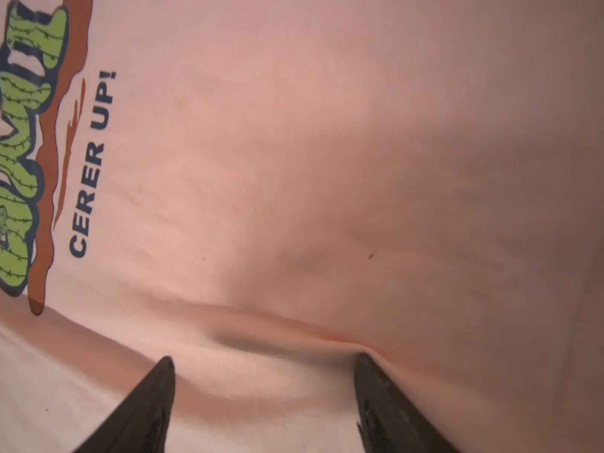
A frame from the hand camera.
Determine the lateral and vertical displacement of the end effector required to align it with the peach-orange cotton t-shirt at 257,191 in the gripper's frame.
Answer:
left: 0.002 meters / up: 0.050 meters
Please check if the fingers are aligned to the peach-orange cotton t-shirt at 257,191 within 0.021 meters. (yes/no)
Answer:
no
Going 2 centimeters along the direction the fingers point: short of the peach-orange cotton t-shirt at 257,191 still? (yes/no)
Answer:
yes
